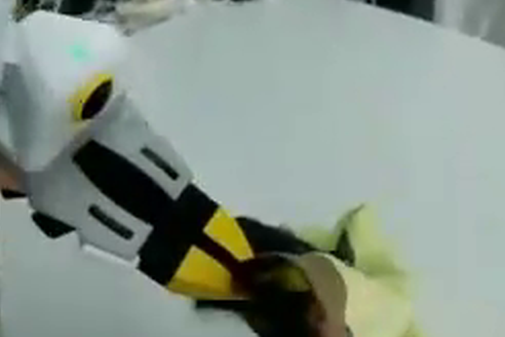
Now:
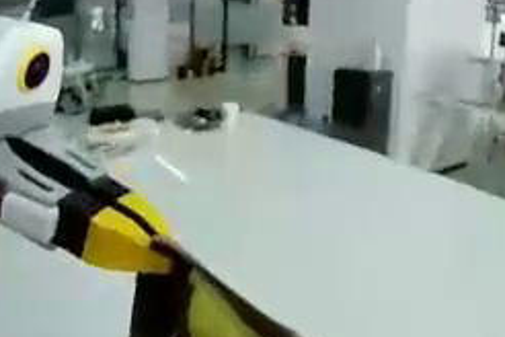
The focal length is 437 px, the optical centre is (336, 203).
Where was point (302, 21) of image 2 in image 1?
out of view
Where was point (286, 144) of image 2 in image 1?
[329, 12]
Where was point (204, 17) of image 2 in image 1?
out of view
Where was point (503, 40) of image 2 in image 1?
out of view
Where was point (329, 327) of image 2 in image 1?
[376, 169]
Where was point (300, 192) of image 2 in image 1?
[344, 50]
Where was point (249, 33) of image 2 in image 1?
out of view
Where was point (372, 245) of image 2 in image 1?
[421, 97]
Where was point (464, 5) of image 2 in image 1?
out of view
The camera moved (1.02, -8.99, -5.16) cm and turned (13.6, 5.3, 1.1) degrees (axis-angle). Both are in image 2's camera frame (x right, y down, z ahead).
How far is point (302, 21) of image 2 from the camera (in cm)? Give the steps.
In image 1: out of view, so can't triangulate
Estimated depth ≈ 342.8 cm
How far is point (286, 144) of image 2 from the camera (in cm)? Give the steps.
In image 1: (329, 12)
Lens distortion: too large to triangulate
Estimated depth ≈ 148.3 cm
